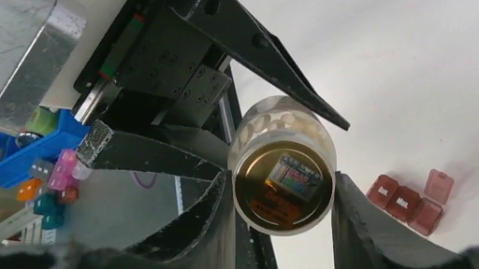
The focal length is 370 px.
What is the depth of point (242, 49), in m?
0.170
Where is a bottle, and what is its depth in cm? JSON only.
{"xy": [282, 154], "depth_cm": 13.4}
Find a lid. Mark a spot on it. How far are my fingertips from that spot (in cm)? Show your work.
Where the fingertips would meet: pixel (288, 180), depth ≈ 14.9 cm
Lid: pixel (283, 185), depth ≈ 13.5 cm
Forward = object depth - fingertip depth = 13.5 - 14.9 = -1.4 cm
Right of the fingertips ≈ -0.2 cm
Down from the fingertips ≈ 0.0 cm
Distance = sqrt(forward^2 + right^2 + down^2) = sqrt((-1.4)^2 + (-0.2)^2 + 0.0^2) = 1.4 cm
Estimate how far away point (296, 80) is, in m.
0.192
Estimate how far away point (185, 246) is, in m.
0.076
